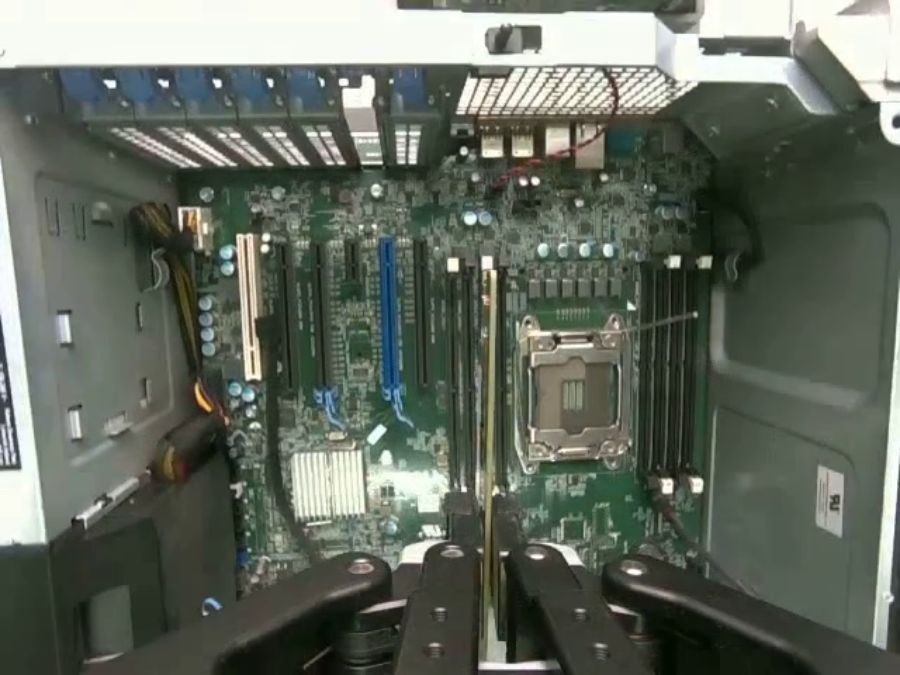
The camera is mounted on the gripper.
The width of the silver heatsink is 45 mm.
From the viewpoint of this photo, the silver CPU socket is 361 mm away.
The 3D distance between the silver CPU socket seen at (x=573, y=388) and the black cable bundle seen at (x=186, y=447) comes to 231 mm.
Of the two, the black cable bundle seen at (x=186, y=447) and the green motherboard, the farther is the green motherboard.
